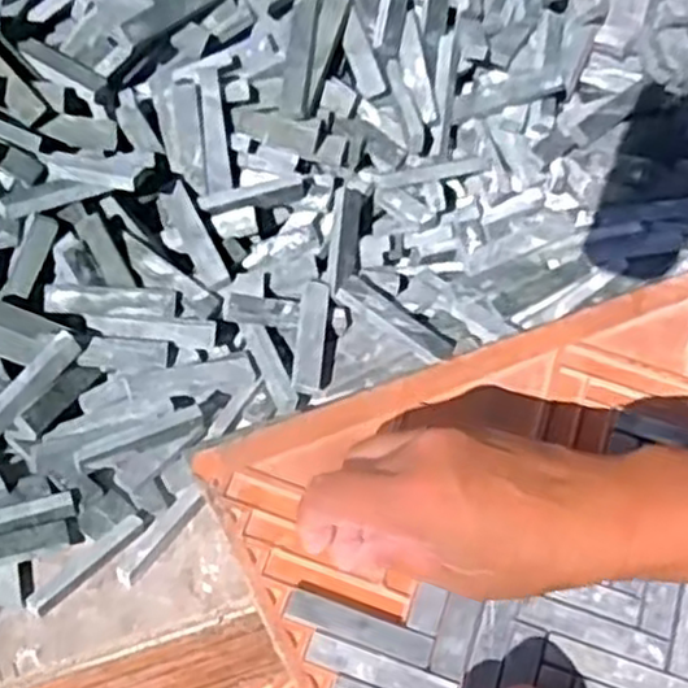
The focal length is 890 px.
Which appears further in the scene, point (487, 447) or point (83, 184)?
point (83, 184)

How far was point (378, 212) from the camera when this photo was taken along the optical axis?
1.700 feet

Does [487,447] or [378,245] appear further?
[378,245]

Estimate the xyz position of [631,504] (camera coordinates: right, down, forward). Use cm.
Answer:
(10.1, 5.9, 32.9)

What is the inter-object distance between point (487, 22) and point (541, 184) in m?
0.094

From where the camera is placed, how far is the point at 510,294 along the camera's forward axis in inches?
19.58

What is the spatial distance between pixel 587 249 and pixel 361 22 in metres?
0.170

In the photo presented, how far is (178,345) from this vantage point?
1.460 ft

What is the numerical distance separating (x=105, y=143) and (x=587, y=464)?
278 millimetres

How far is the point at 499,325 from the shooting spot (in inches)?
19.17

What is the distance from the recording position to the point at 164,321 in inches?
17.29

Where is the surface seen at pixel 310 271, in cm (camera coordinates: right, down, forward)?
(-1.9, -3.5, 47.6)

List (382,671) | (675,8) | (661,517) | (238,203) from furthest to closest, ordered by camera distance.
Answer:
1. (675,8)
2. (238,203)
3. (382,671)
4. (661,517)

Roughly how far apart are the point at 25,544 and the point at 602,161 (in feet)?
1.233

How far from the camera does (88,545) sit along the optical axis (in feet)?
1.277

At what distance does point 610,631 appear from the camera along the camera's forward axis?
15.35 inches

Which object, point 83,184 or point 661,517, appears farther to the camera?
point 83,184

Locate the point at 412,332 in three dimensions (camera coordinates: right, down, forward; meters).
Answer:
(0.032, -0.003, 0.462)

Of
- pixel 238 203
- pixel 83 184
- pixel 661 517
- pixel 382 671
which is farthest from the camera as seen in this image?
pixel 238 203

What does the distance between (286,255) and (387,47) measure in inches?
4.87

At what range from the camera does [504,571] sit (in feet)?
1.089

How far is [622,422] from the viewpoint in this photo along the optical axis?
449mm
